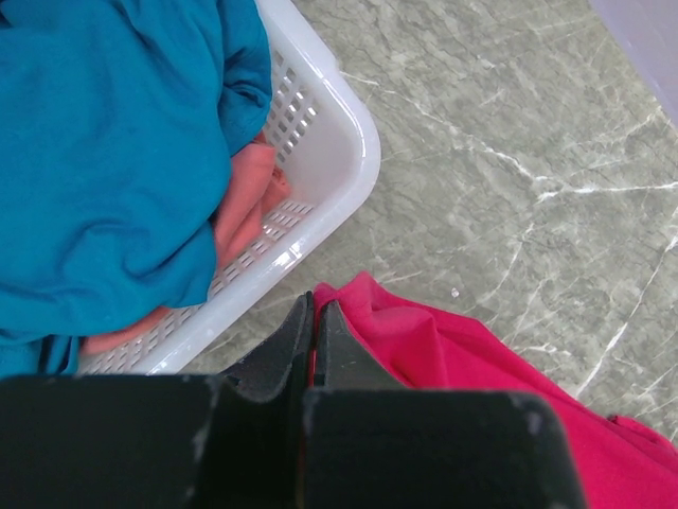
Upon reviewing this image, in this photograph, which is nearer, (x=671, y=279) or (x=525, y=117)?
(x=525, y=117)

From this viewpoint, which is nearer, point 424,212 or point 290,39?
point 290,39

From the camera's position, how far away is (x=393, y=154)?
1.065 feet

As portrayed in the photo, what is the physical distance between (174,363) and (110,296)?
43 millimetres

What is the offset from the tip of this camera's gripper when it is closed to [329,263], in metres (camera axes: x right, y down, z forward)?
(0.000, -0.013, 0.162)

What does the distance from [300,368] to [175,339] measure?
0.13 metres

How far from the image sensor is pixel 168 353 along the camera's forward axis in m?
0.19

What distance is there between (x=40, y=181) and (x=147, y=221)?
0.05 meters

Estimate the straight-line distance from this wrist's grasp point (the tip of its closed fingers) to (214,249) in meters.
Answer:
0.08

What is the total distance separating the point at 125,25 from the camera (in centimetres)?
18.6

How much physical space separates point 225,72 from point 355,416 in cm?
21.1

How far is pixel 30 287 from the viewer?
7.48 inches

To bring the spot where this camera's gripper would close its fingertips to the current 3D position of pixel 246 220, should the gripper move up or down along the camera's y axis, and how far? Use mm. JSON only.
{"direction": "up", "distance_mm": 38}

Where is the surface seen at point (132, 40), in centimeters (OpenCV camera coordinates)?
(-9.2, -9.7, 18.5)

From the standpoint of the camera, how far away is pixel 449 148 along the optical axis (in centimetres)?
33.5

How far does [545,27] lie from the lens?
357 mm

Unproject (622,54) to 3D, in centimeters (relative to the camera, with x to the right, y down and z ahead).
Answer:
(26.0, -18.5, 37.4)

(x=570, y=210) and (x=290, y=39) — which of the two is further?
(x=570, y=210)

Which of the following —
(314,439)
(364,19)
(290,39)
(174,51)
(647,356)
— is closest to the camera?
(314,439)

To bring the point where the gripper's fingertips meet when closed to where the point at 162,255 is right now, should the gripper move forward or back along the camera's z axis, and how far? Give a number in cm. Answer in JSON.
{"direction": "forward", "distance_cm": 4.0}

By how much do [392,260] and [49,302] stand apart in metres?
0.22

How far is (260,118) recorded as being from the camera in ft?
0.70

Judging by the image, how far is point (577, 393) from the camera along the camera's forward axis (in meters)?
0.36

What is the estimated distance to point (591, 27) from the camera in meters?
0.37

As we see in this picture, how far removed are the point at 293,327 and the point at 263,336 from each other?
0.20 meters

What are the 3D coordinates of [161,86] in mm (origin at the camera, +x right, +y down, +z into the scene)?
(-79, -76, 184)

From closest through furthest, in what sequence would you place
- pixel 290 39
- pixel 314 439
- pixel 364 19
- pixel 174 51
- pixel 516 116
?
1. pixel 314 439
2. pixel 174 51
3. pixel 290 39
4. pixel 364 19
5. pixel 516 116
